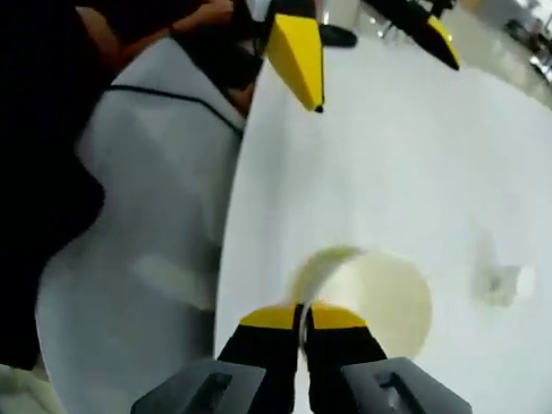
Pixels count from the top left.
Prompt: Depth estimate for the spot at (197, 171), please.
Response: 27.1 centimetres.

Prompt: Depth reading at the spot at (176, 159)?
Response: 24.3 centimetres.

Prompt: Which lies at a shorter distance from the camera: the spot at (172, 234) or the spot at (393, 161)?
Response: The spot at (172, 234).

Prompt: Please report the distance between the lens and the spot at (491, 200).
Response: 26.5 centimetres.

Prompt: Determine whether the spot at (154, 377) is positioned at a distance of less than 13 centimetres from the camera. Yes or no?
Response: No.

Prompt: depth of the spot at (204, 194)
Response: 28.1 centimetres.

